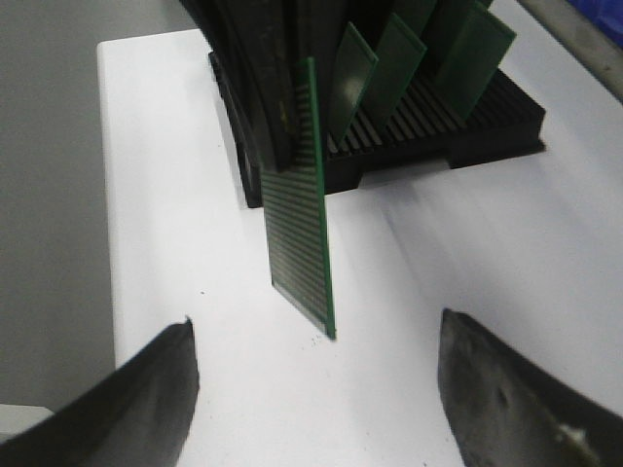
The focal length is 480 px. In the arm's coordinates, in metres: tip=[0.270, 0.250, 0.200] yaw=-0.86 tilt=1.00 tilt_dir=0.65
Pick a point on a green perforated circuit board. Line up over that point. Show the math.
Green perforated circuit board: pixel (293, 192)
Where the gripper would land: below the picture
Error right in the picture ≈ -0.007 m
Error up in the picture ≈ 0.058 m
Picture right, in the arm's axes = (cos(yaw), sin(yaw)) = (cos(-0.86), sin(-0.86)) = (0.652, -0.758)
Picture up, in the arm's axes = (-sin(yaw), cos(yaw)) = (0.758, 0.652)
Move = error right * picture right + error up * picture up = -0.007 * (0.652, -0.758) + 0.058 * (0.758, 0.652) = (0.039, 0.043) m
New position = tip + move = (0.270, 0.250) + (0.039, 0.043) = (0.309, 0.293) m
Distance to move = sqrt(0.039^2 + 0.043^2) = 0.058 m
Already lined up (within 0.02 m)? 0.058 >= 0.02, so no
